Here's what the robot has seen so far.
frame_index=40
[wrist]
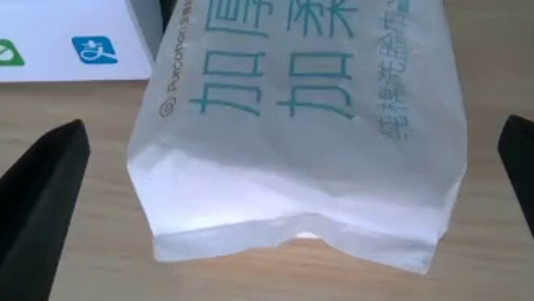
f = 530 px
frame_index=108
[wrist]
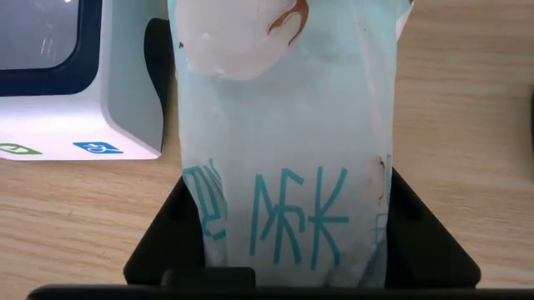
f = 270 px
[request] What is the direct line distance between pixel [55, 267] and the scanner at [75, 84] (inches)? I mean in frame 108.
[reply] 4.4 inches.
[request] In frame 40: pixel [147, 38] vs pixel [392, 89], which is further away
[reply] Pixel [147, 38].
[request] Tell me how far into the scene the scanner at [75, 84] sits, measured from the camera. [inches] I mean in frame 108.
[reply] 4.3 inches.
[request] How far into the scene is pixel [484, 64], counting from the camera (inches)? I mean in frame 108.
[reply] 6.3 inches.
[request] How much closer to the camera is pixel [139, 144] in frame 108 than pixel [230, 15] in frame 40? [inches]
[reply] 2.3 inches.
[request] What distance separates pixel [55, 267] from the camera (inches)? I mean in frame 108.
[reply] 6.1 inches.
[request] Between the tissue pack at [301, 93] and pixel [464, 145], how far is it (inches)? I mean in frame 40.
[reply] 2.2 inches.
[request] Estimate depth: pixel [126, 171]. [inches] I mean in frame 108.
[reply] 6.4 inches.
